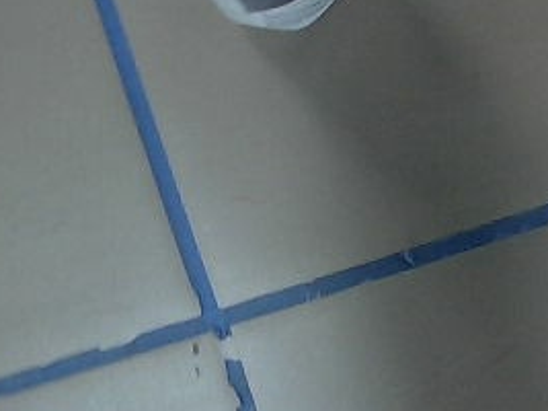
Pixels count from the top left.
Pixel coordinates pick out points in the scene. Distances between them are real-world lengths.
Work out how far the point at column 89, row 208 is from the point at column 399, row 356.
0.18 metres
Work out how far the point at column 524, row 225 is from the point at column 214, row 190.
0.16 metres
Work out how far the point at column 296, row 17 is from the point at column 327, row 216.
0.11 metres
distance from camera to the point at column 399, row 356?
0.49 metres
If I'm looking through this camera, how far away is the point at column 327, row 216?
0.49 metres
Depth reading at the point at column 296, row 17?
0.43 metres
